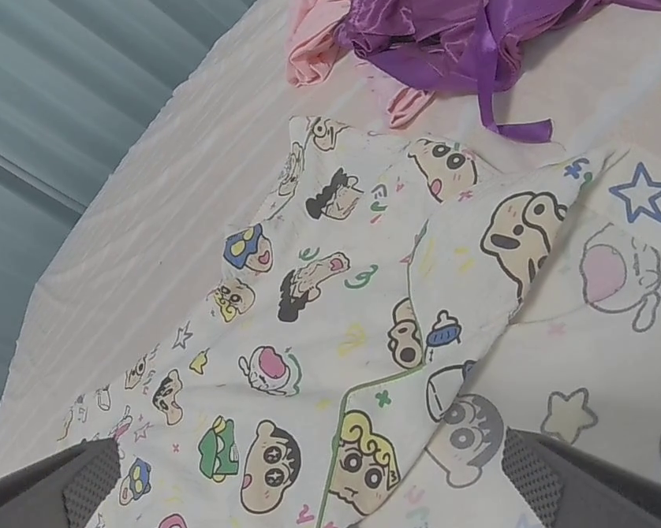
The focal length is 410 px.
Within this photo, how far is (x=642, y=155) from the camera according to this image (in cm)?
14.5

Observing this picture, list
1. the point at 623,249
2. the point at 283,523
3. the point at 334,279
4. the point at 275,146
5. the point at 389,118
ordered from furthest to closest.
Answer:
the point at 275,146, the point at 389,118, the point at 334,279, the point at 283,523, the point at 623,249

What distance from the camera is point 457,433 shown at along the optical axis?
0.543 feet

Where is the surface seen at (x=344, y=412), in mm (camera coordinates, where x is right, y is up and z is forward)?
(8, -76, 203)

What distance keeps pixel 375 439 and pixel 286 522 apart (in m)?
0.070

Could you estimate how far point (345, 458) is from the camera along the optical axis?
0.620 feet

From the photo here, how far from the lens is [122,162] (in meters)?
1.125

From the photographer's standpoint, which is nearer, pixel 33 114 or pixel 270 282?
pixel 270 282

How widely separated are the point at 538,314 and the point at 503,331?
0.65 inches

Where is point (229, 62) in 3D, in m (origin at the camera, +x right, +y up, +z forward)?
(-0.205, 0.413, 0.764)

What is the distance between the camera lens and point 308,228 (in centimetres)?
29.9

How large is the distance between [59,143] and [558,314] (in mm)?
1631

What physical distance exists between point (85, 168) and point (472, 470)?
1.629 metres

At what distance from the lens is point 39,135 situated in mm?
1234

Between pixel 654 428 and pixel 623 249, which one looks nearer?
pixel 654 428

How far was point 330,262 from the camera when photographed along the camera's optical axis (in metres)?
0.268

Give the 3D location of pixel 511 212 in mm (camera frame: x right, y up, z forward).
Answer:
(79, 22, 170)

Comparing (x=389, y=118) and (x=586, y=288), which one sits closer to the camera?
(x=586, y=288)

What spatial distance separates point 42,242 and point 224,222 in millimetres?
1526

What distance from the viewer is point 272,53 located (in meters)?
0.597

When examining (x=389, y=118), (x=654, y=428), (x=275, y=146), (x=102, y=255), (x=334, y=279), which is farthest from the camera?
(x=102, y=255)

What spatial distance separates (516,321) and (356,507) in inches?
4.36

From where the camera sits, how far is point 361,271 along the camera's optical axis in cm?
24.8
